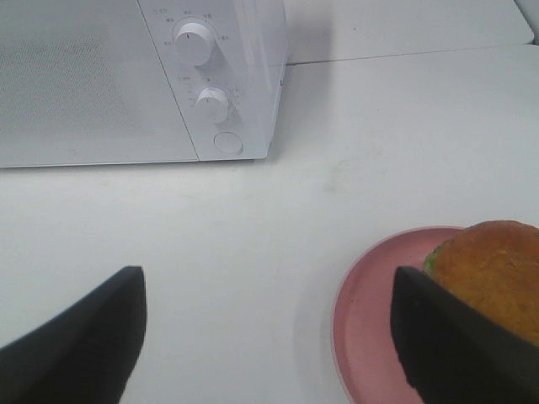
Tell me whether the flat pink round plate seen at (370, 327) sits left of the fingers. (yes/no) No.
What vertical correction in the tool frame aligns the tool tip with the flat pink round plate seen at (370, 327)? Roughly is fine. 18 cm down.
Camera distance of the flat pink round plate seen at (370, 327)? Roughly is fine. 38 cm.
